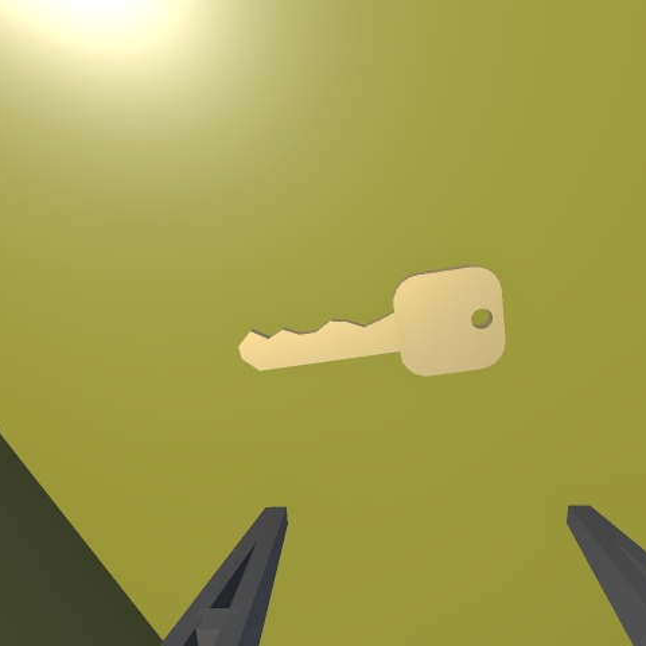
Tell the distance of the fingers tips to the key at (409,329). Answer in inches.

1.7 in

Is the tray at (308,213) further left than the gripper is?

yes

